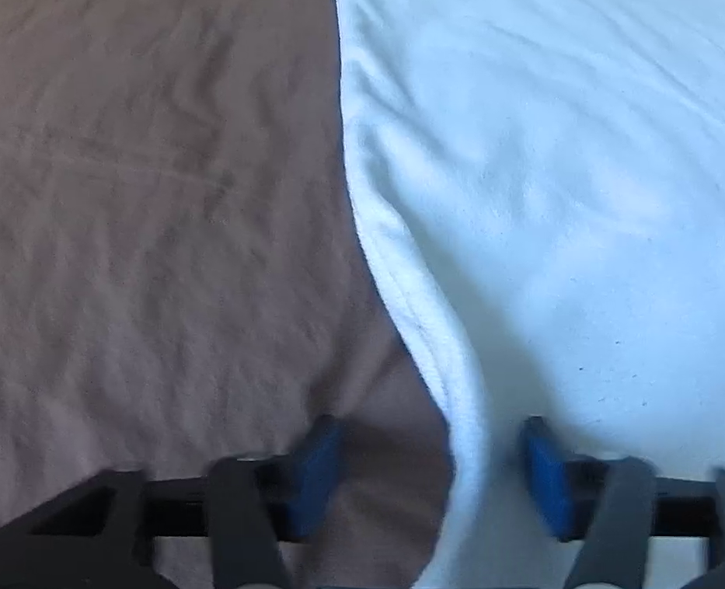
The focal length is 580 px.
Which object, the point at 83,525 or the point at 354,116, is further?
the point at 354,116

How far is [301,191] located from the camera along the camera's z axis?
21.0 centimetres

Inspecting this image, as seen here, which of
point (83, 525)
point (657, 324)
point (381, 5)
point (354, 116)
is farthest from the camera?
point (381, 5)

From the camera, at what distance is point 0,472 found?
15.2 centimetres

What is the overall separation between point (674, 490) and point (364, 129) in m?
0.170

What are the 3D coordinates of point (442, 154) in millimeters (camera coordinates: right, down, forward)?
(29, -52, 208)

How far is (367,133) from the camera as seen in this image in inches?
8.42

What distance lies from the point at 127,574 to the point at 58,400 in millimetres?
123

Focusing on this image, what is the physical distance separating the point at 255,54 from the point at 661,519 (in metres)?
0.249

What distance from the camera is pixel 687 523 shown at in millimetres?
82

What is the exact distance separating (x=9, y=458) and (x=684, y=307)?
0.753 ft

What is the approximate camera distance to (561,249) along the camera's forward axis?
18.7 centimetres

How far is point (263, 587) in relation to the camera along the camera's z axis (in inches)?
2.52

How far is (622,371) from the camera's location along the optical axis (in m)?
0.166

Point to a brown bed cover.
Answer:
(53, 181)

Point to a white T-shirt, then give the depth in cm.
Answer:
(635, 181), 20.4 cm

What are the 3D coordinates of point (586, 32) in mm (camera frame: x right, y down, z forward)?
(111, -136, 259)

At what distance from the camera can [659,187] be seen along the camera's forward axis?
8.01 inches

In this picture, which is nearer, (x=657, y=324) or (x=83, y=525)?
(x=83, y=525)
